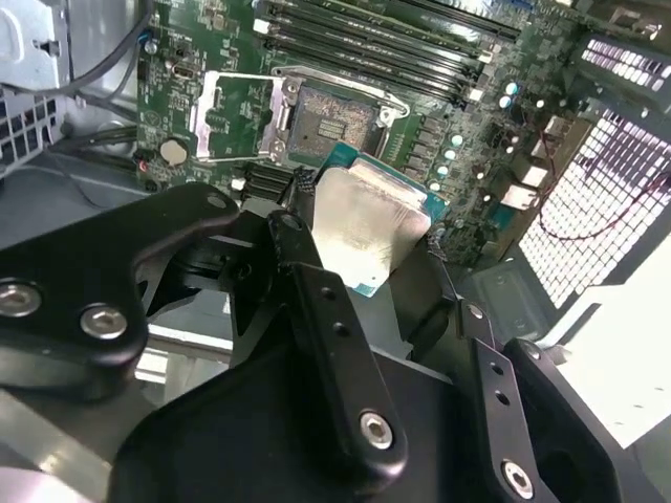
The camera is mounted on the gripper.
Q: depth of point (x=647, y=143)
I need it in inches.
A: 8.9
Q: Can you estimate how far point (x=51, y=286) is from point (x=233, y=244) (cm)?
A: 4.5
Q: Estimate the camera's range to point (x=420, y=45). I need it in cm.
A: 27.7
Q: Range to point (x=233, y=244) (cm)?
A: 10.2
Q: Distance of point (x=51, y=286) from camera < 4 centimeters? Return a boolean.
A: False
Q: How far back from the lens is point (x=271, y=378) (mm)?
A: 71
